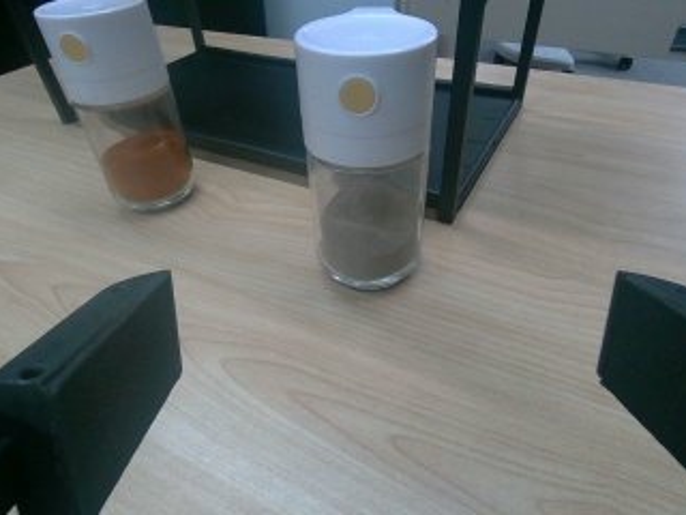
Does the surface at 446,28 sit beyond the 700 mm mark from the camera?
Yes.
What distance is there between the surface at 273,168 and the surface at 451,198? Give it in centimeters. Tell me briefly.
Taking depth into account, the surface at 273,168 and the surface at 451,198 are 15.6 cm apart.
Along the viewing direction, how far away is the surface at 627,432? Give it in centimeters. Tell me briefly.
Relative to the camera, the surface at 627,432 sits at a depth of 19.0 cm.
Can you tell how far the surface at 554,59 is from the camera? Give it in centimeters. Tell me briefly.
The surface at 554,59 lies at roughly 203.2 cm from the camera.
